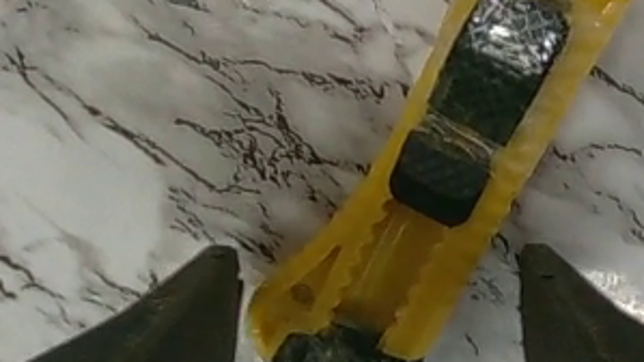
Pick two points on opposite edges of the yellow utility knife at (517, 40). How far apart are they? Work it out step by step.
Real span: about 2.3 cm
Opposite edges: (453, 2), (582, 79)
Span in the image = sqrt((582 - 453)^2 + (79 - 2)^2) = 150 px
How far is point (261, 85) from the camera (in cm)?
14.6
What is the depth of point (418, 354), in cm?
14.9
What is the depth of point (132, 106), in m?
0.150
